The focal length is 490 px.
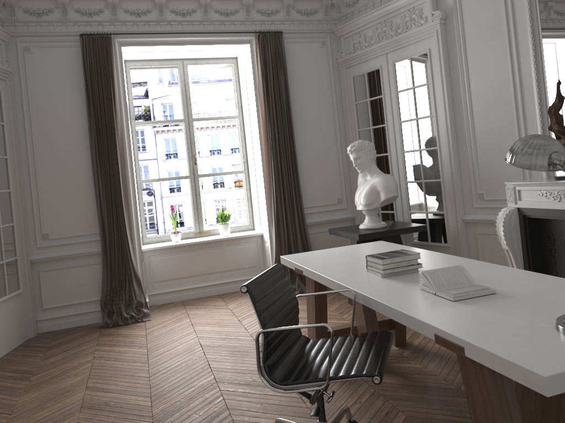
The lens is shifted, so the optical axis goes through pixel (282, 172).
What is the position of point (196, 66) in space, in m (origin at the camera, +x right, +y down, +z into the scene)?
(-1.63, -2.00, 9.23)

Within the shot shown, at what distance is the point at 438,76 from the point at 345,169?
5.83 feet

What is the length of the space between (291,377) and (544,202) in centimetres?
253

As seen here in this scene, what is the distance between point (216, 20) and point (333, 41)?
1.51 m

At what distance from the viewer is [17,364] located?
13.7ft

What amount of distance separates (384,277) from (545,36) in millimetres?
2571

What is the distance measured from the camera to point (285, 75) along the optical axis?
5.89 metres

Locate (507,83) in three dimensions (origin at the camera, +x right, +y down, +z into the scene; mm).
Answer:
(2006, -786, 4351)

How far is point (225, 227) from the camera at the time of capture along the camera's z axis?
20.1ft

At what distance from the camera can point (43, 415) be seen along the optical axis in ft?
10.3

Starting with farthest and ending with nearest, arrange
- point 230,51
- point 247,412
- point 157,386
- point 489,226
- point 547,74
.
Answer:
point 230,51, point 489,226, point 547,74, point 157,386, point 247,412

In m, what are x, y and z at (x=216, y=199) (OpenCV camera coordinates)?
(-1.25, 0.53, 9.25)

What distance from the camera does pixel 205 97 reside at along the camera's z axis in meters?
9.26

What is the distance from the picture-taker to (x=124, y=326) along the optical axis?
16.5 ft

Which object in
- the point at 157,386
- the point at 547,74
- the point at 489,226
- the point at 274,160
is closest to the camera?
the point at 157,386

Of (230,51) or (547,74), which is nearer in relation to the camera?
(547,74)

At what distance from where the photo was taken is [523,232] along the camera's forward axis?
384 cm

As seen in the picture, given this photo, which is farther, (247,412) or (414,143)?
(414,143)

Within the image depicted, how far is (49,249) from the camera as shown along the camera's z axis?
17.0ft

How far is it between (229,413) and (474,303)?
64.8 inches

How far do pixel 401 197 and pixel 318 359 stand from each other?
11.3 ft

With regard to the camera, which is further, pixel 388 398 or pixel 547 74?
pixel 547 74

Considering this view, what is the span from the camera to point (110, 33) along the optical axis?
532cm
